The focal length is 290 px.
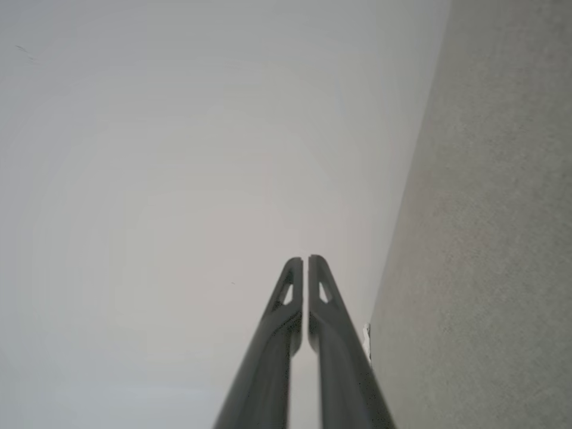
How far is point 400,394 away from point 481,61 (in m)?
0.436

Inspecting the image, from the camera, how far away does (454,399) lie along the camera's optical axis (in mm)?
258

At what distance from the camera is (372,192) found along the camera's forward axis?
59.0 centimetres

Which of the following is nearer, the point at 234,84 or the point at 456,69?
the point at 456,69

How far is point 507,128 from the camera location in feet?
0.635

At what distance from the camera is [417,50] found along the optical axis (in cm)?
46.5

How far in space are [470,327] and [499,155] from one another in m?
0.139

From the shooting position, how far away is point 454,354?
10.05 inches

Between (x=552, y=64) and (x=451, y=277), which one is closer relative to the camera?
(x=552, y=64)

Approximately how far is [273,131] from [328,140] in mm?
103

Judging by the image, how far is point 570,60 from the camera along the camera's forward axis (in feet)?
0.470

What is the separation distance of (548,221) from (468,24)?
0.652 ft

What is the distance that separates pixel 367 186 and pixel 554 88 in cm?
43.0

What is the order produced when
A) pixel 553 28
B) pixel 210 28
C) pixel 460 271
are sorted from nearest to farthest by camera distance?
pixel 553 28 < pixel 460 271 < pixel 210 28

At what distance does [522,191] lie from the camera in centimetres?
17.8

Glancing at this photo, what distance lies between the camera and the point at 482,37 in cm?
22.8

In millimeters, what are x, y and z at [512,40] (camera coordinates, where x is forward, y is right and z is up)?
(190, 155, 120)

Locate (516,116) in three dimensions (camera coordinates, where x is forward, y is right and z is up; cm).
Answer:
(18.5, 15.2, 6.5)

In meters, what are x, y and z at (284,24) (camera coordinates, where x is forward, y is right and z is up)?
(0.463, -0.003, 0.303)

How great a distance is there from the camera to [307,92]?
507mm

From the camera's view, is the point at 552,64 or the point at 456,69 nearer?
the point at 552,64

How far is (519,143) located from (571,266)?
8.2cm

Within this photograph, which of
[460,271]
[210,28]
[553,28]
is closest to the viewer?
[553,28]
